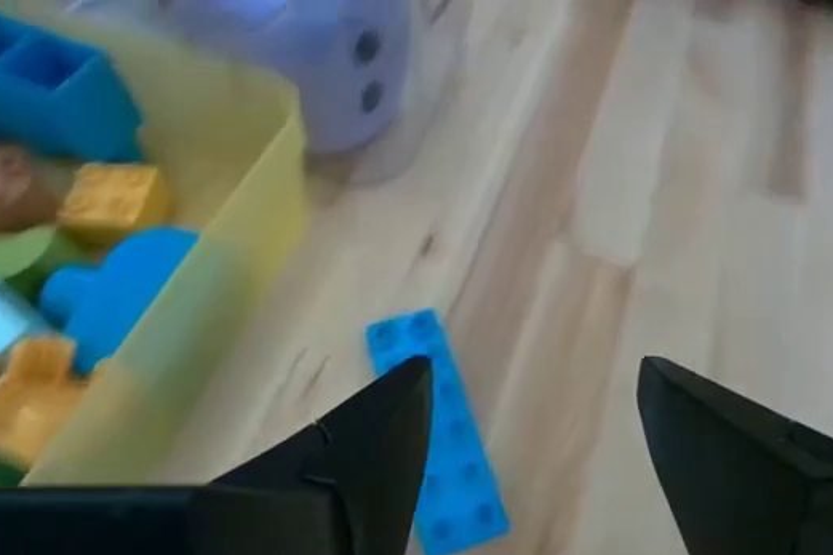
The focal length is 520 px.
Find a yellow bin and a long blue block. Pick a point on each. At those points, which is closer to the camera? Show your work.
Yellow bin: at (223, 133), depth ≈ 23.8 cm
Long blue block: at (55, 101), depth ≈ 20.4 cm
Comparison: 20.4 < 23.8
Closer to the camera: long blue block
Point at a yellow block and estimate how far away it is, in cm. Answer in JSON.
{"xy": [119, 199], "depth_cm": 22.9}
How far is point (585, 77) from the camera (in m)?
0.339
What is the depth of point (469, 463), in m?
0.204
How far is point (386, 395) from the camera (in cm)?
8.4
